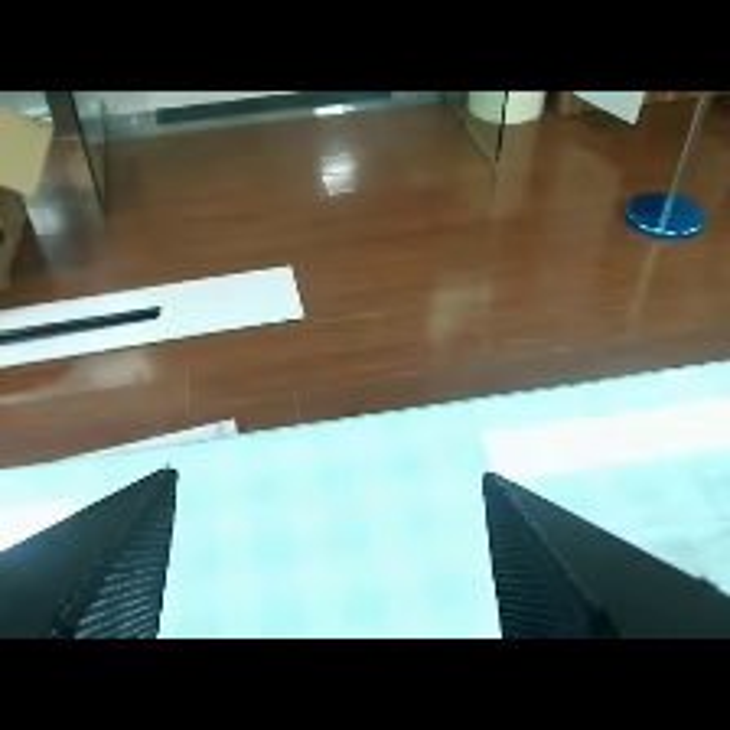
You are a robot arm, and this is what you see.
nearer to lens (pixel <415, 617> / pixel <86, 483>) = pixel <415, 617>
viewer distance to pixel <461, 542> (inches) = 30.8
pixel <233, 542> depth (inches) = 31.1
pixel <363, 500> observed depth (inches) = 32.3
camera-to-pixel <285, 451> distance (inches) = 34.2
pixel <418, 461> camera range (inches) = 33.6
